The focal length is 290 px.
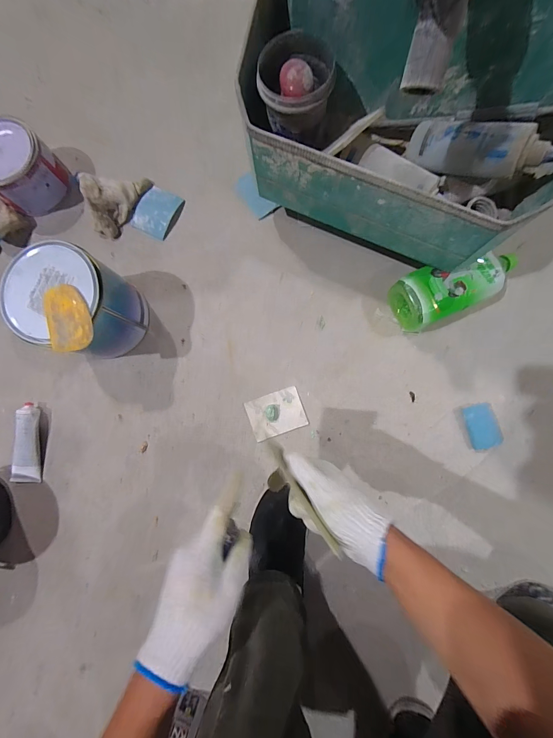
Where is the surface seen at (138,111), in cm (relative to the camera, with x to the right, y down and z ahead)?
(-30.1, -56.0, 63.1)

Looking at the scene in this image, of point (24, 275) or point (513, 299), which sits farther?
point (513, 299)

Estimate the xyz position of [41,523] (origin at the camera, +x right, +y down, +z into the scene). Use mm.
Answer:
(-433, 285, 530)

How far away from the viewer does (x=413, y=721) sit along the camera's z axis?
1.425 ft

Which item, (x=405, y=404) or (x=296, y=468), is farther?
(x=405, y=404)

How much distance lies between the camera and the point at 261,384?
1.764 feet

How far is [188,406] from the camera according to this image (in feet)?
1.77

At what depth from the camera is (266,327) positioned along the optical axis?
548 millimetres

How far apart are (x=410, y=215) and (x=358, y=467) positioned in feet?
1.32

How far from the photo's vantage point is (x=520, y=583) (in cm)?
49.1

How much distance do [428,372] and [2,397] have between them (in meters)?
0.81

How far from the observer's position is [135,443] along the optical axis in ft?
1.76

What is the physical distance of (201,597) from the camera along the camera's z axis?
10.93 inches

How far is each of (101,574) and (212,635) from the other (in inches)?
14.30

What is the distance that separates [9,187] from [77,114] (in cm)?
25.2

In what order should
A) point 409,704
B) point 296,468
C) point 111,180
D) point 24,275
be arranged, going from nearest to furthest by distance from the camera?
point 296,468
point 24,275
point 409,704
point 111,180

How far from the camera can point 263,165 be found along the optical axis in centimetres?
42.8

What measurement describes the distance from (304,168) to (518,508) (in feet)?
2.16

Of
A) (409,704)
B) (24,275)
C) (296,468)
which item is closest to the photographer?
(296,468)

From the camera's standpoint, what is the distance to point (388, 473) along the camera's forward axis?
519 mm

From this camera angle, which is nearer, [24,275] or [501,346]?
[24,275]

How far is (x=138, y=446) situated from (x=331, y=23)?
67.1 centimetres

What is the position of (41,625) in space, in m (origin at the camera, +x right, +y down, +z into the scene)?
(-0.419, 0.457, 0.512)
